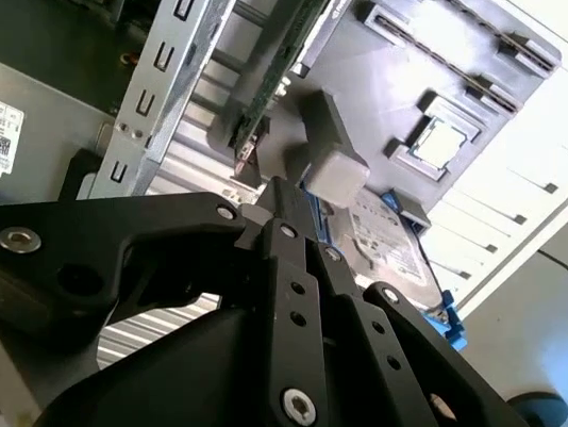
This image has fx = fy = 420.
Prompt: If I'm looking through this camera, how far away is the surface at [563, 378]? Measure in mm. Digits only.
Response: 1824

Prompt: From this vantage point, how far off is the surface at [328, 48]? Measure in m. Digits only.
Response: 0.326

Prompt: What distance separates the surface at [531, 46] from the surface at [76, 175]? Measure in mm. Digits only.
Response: 318

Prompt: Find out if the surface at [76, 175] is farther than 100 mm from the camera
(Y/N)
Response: Y

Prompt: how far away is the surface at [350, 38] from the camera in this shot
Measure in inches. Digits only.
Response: 12.7

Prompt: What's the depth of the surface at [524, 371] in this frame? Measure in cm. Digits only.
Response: 178.7

